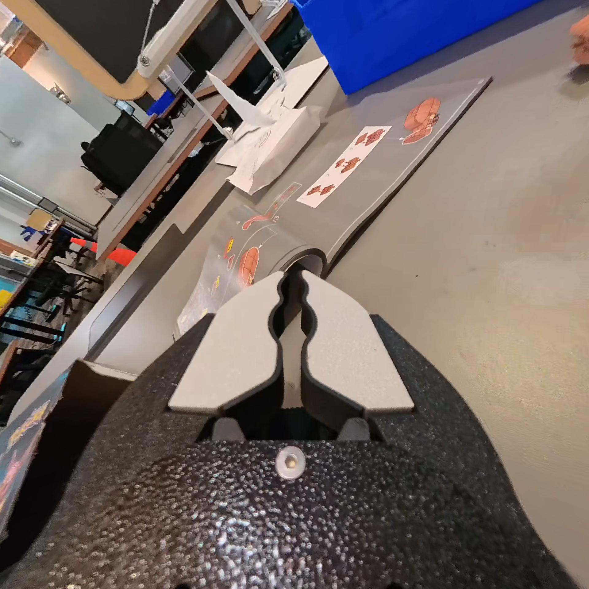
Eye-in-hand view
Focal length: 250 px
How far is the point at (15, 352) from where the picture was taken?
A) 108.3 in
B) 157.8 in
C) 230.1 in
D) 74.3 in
D
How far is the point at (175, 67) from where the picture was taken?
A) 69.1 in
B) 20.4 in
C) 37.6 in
A
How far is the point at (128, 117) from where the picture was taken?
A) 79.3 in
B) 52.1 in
A
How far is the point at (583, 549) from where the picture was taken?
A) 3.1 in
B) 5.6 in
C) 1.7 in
A
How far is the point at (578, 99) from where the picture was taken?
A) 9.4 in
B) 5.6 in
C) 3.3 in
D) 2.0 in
B
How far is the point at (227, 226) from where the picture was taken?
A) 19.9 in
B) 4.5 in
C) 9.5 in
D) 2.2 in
C
